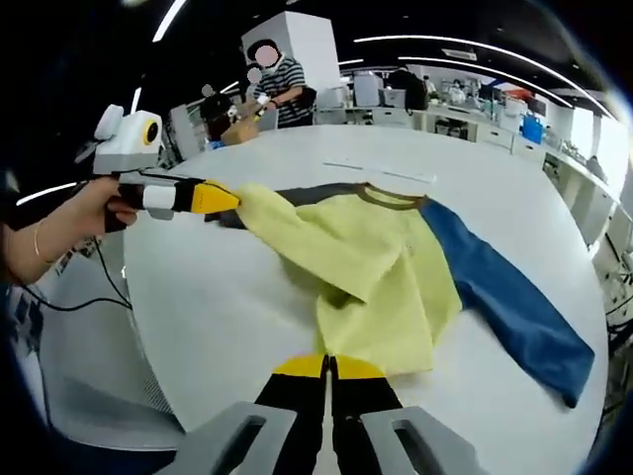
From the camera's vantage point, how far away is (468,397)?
4.71 inches

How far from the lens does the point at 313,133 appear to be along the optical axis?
91.9cm

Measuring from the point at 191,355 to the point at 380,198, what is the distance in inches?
14.75

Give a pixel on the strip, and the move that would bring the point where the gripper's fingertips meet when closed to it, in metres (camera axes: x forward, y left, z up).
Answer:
[381, 170], offset (0.325, -0.121, 0.257)

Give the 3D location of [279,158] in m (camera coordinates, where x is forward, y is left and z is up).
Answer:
(0.647, 0.156, 0.332)

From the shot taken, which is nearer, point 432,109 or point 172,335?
point 172,335

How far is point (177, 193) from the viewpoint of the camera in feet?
0.483

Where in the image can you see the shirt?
(377, 247)

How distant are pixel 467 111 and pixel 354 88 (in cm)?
323.1

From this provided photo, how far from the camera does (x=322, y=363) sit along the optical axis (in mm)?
95

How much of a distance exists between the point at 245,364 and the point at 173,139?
646.6cm

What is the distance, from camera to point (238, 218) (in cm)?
38.0

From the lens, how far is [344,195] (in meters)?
0.373

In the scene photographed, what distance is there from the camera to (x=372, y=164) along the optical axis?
485mm

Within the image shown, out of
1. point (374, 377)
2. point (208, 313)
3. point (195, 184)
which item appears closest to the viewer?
point (374, 377)

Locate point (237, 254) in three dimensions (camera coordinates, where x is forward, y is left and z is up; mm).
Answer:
(303, 134, 2)

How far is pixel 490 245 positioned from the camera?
0.782 feet

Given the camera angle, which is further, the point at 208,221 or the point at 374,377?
the point at 208,221

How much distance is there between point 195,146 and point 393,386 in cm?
651.0
